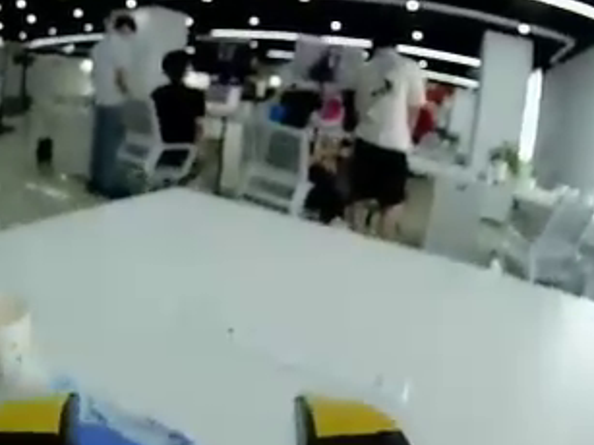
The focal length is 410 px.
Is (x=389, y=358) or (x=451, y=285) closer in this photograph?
(x=389, y=358)

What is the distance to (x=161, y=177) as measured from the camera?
2864mm

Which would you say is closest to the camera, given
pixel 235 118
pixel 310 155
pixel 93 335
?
pixel 93 335

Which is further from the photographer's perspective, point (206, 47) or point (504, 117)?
point (504, 117)

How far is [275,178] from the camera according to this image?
8.802 ft

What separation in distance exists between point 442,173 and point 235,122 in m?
1.965

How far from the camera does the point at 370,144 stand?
2.616 m

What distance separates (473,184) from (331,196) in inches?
43.86

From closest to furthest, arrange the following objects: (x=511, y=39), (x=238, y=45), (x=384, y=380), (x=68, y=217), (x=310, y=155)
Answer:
(x=384, y=380) → (x=68, y=217) → (x=310, y=155) → (x=238, y=45) → (x=511, y=39)

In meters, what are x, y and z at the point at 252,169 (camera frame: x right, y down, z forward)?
(-0.303, -0.368, 2.815)

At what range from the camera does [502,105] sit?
4.862 metres

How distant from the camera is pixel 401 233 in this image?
3104mm

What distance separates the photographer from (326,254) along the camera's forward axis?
34.26 inches

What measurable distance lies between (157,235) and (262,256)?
0.219m

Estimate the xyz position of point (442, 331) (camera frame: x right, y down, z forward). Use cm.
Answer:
(24.1, 17.0, 61.8)

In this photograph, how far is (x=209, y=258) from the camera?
0.732 meters

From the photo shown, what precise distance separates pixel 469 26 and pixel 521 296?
16.979ft

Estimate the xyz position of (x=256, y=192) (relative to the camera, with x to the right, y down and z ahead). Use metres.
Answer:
(-0.274, -0.203, 2.773)

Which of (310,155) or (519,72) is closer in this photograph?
(310,155)

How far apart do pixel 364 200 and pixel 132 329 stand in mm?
2340

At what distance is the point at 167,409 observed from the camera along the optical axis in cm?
35.4

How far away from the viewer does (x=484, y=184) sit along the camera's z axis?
282.2cm

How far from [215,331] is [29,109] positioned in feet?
16.877
